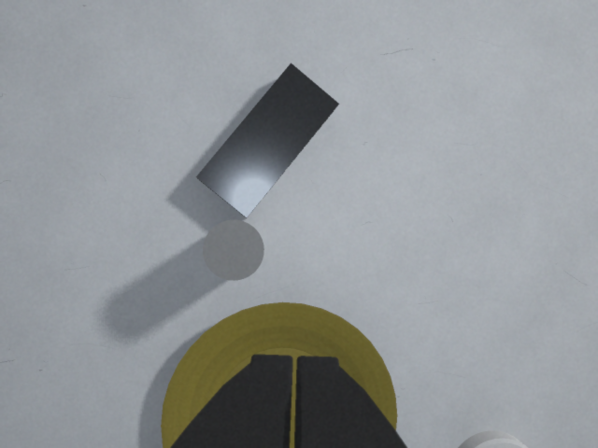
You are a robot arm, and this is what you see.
Find the distance between the cylinder at <233, 250> and the camera. In metres, please.
0.352 metres
Please report the distance between the lens and the block at <267, 140>. In metres, please.
0.415 metres
What depth would a depth sensor at the camera report for the plate at <271, 338>? In metres, please.
0.434 metres
What is the distance between the camera and point <343, 133>? In metres, please.
0.451 metres
Say how far the cylinder at <233, 250> is from point <467, 2>. In metres, please.
0.340 metres
